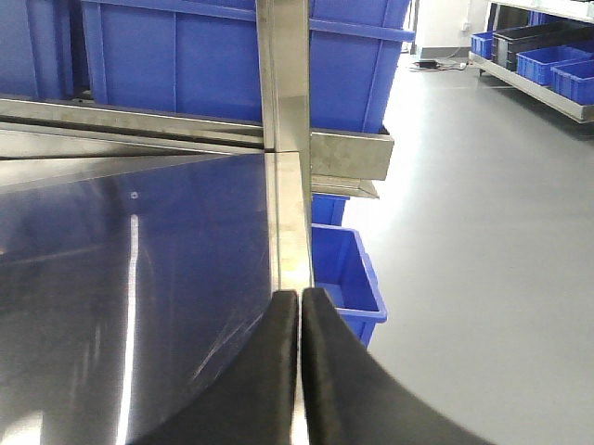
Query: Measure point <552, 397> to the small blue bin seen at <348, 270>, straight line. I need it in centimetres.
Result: About 62.0cm apart.
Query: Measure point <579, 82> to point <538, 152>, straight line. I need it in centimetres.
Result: About 51.1cm apart.
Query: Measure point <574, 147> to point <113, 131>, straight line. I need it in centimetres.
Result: About 283.8cm apart.
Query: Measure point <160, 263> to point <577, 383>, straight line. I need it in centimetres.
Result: About 128.2cm apart.
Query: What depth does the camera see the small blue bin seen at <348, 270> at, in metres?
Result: The camera is 1.231m from the small blue bin seen at <348, 270>.
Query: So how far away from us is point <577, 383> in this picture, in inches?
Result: 49.0in or so.
